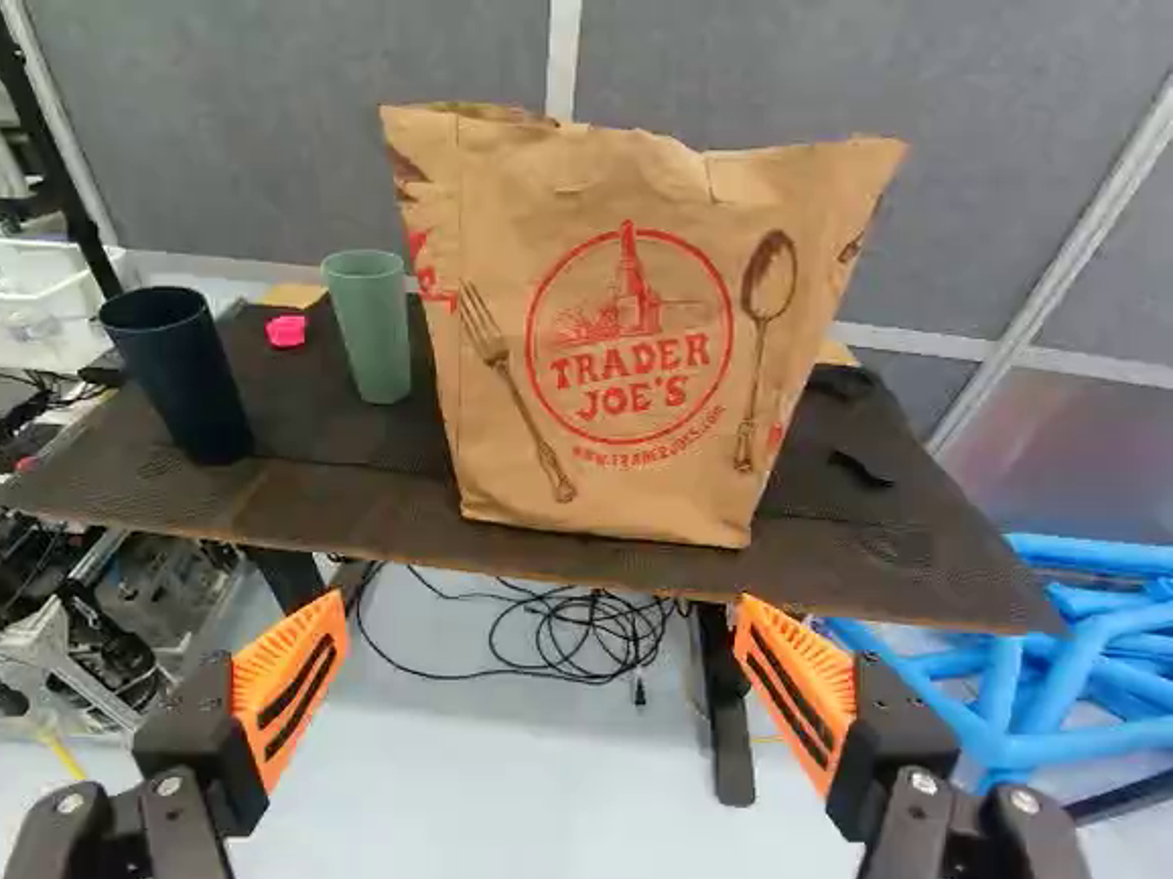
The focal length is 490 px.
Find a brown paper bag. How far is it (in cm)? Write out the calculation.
Position in the image: (630, 289)
Opposite edges: (609, 535), (643, 132)
Size in pixels = sqrt((643 - 609)^2 + (535 - 132)^2) = 404 px
True size ≈ 32.9 cm
Depth = focal length * true size / size in pixels = 490 * 32.9 / 404 = 39.9 cm
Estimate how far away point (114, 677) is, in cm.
80.8
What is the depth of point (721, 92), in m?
0.745
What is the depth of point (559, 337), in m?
0.426
